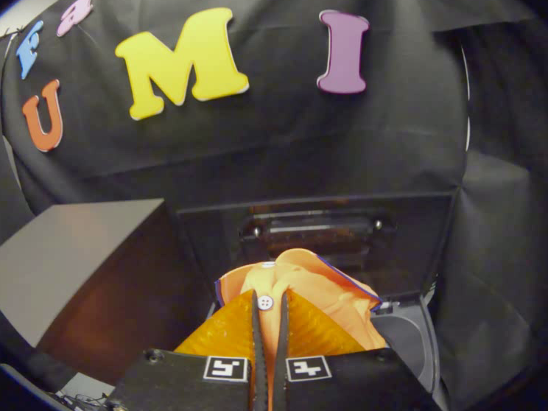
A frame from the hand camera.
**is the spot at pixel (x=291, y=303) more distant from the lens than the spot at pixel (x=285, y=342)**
yes

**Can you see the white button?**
yes

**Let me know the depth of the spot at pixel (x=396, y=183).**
60.5 cm

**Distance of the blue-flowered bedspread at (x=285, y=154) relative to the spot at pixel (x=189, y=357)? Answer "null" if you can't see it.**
null

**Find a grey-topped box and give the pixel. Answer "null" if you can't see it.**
(x=82, y=261)

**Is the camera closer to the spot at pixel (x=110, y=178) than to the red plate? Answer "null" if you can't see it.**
null

